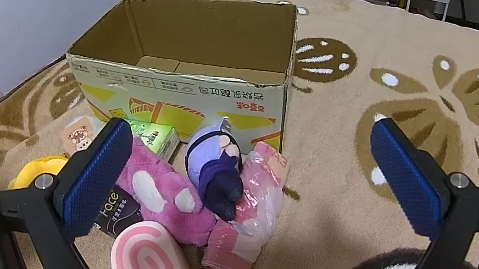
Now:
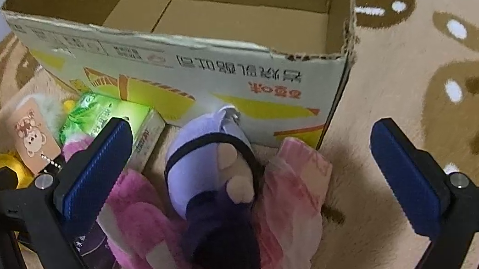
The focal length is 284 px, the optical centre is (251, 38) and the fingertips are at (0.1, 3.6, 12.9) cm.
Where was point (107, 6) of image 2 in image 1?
[133, 61]
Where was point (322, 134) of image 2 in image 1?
[281, 140]
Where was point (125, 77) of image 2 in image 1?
[161, 103]
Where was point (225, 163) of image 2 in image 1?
[223, 144]
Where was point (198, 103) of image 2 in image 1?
[206, 119]
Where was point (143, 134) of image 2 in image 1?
[167, 143]
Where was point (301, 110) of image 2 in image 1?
[265, 120]
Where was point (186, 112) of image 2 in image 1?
[196, 128]
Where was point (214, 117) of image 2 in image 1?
[216, 125]
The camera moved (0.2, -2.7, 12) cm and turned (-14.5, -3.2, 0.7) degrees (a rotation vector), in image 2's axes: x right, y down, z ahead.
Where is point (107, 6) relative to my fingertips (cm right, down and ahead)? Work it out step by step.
Match in image 1: (133, 61)
Lens distortion: too large to triangulate
Estimated depth ≈ 28.9 cm
Right of the camera ≈ -16.3 cm
Down from the camera ≈ -3.7 cm
From the fingertips = (right, down, depth) - fingertips = (-16.3, -3.7, 28.9) - (0.1, 3.6, 12.9) = (-16.4, -7.3, 16.0) cm
Between the fingers? no
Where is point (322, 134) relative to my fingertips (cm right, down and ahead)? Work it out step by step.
Match in image 1: (281, 140)
Lens distortion: small
Corrected for the turn = (281, 140) rotated by (14.5, 3.2, -0.7) degrees = (296, 64)
Parallax in y = 64 - 134 = -70 px
Pixels from centre = 64 - 38 = 26 px
Depth = (focal length · move down - pixels from centre · move ahead) / parallax = (284 · (-2.7) - 26 · 12) / (-70) = (-766.8 - 312) / (-70) = -1078.8 / (-70) = 15.4 cm
Right of the camera ≈ 4.1 cm
Down from the camera ≈ 5.5 cm
From the fingertips = (right, down, depth) - fingertips = (4.1, 5.5, 15.4) - (0.1, 3.6, 12.9) = (4.0, 1.9, 2.5) cm
Between the fingers? no
